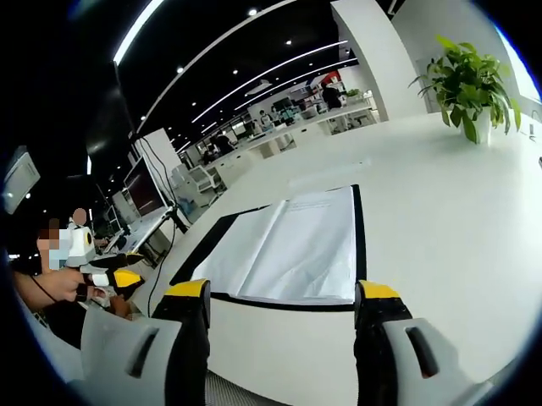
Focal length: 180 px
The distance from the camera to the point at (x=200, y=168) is 309 cm.
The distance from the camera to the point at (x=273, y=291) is 25 cm.
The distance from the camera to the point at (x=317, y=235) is 32 cm.
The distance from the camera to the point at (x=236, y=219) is 57 cm.
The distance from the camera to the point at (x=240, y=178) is 106 cm.
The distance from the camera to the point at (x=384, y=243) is 24 cm.
